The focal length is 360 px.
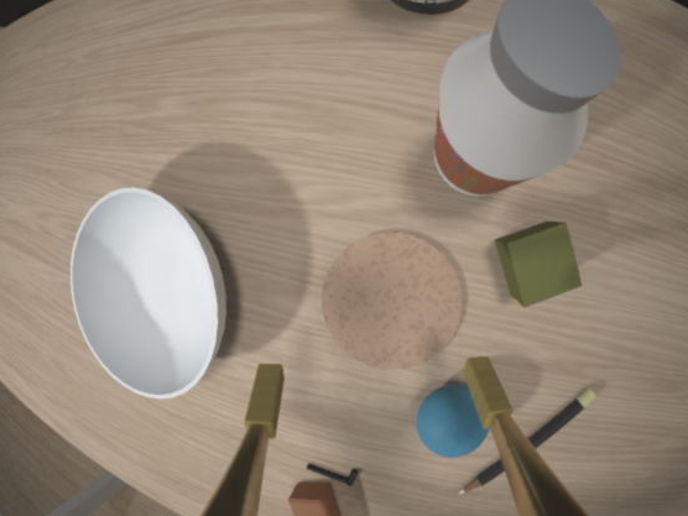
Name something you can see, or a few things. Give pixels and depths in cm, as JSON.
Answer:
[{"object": "bowl", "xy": [147, 292], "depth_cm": 26.7}, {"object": "hex key", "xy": [334, 475], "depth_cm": 24.7}, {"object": "coaster", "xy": [391, 301], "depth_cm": 22.4}, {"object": "pencil", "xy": [538, 436], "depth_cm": 20.5}, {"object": "plug", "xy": [316, 510], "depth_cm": 22.9}, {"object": "block", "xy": [538, 262], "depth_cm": 17.2}]

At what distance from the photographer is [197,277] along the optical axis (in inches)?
9.99

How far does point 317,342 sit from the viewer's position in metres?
0.242

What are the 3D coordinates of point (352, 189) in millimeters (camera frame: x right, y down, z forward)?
(5, -43, 226)

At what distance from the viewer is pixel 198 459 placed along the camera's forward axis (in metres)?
0.282

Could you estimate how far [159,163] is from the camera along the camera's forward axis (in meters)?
0.257

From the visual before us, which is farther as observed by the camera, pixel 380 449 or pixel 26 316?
pixel 26 316

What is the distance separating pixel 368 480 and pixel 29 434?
2705 millimetres

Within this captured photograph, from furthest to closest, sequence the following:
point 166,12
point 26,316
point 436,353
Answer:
point 26,316 > point 166,12 > point 436,353

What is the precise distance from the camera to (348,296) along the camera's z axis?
230 mm

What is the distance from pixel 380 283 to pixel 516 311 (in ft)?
0.293

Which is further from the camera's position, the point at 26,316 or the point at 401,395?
the point at 26,316

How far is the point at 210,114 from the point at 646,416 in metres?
0.406

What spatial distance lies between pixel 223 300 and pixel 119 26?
29.7 cm

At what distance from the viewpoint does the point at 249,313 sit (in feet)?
0.825

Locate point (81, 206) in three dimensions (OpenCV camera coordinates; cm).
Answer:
(-25.4, -5.1, 28.4)

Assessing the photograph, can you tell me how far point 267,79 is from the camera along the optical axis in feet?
0.756

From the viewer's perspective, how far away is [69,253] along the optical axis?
0.294 meters
